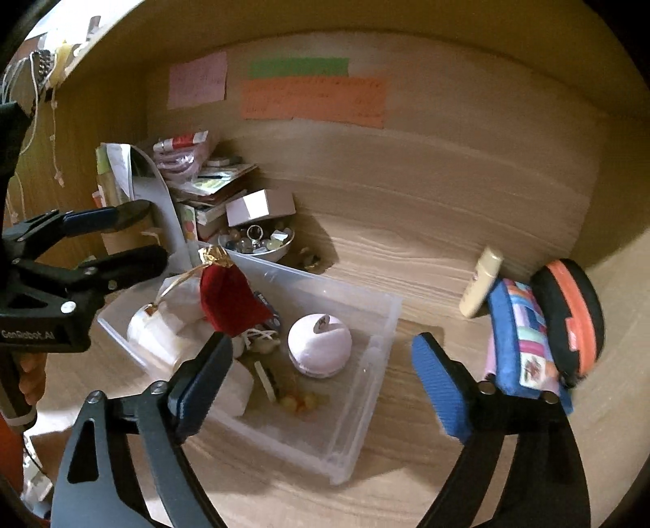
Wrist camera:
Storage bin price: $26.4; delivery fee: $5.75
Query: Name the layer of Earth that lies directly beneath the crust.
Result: The mantle lies directly beneath Earth's crust.
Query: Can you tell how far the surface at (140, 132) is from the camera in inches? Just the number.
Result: 14.0
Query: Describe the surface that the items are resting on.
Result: The items are resting on a light wood-grain surface.
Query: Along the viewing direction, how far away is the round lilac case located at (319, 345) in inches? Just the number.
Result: 8.5
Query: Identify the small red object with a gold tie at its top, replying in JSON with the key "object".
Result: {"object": "drawstring pouch"}
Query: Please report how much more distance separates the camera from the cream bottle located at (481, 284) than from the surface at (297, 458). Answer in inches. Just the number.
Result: 6.3
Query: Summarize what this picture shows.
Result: Black gripper jaws with blue pads reach toward a clear plastic bin of small items, with pouches, a small bottle and a pile of odds and ends nearby.
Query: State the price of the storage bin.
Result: $26.4
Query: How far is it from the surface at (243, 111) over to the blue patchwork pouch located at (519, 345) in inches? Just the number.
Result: 18.1
